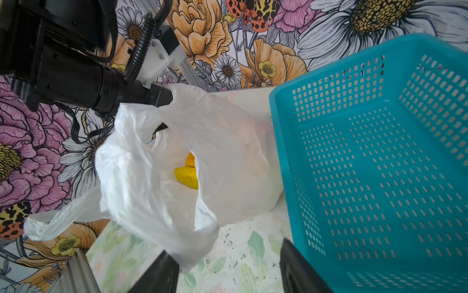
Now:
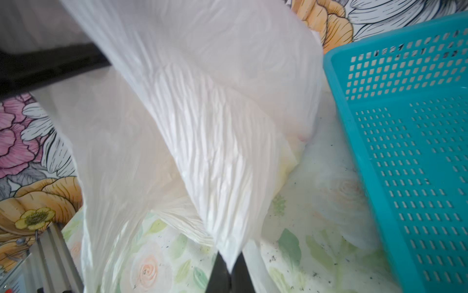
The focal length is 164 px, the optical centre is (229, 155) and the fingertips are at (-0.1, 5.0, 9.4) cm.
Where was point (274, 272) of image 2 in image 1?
[244, 267]
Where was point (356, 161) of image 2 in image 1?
[282, 171]
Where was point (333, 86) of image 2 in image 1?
[274, 117]
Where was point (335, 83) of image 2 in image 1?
[275, 114]
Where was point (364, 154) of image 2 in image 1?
[285, 165]
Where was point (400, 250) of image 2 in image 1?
[295, 224]
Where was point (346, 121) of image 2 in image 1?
[277, 142]
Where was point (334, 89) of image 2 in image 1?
[274, 119]
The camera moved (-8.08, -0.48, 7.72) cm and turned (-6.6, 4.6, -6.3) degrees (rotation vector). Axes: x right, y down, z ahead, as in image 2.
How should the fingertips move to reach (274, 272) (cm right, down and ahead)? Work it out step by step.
Match in image 1: (244, 267)
Lens distortion: small
Corrected for the turn = (244, 267) rotated by (6.6, -4.6, 6.3) degrees = (220, 241)
Disparity in x = 220 - 274 = -54 px
Pixels from centre = 220 - 229 = -9 px
Depth = (focal length · move right - pixels from centre · move ahead) / disparity = (164 · (-8.08) - (-9) · 7.72) / (-54) = (-1325.12 - (-69.48)) / (-54) = -1255.64 / (-54) = 23.3 cm
Right of the camera ≈ 6.5 cm
Down from the camera ≈ 15.5 cm
Offset = (right, down, depth) - fingertips = (6.5, 15.5, 23.3) - (-0.1, 5.0, 9.4) = (6.6, 10.5, 13.9) cm
Between the fingers? no
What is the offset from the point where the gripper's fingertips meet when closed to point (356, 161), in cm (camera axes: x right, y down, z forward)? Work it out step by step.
Match in image 1: (282, 171)
Lens distortion: small
Corrected for the turn = (282, 171) rotated by (6.6, -4.6, 6.3) degrees = (267, 157)
Disparity in x = 267 - 356 = -89 px
Pixels from centre = 267 - 229 = 38 px
Depth = (focal length · move right - pixels from centre · move ahead) / disparity = (164 · (-8.08) - 38 · 7.72) / (-89) = (-1325.12 - 293.36) / (-89) = -1618.48 / (-89) = 18.2 cm
Right of the camera = (x - centre x) · depth / focal length = (356 - 229) · 18.2 / 164 = 14.1 cm
Down from the camera = (y - centre y) · depth / focal length = (161 - 155) · 18.2 / 164 = 0.7 cm
Offset = (right, down, depth) - fingertips = (14.1, 0.7, 18.2) - (-0.1, 5.0, 9.4) = (14.2, -4.3, 8.8) cm
Between the fingers? no
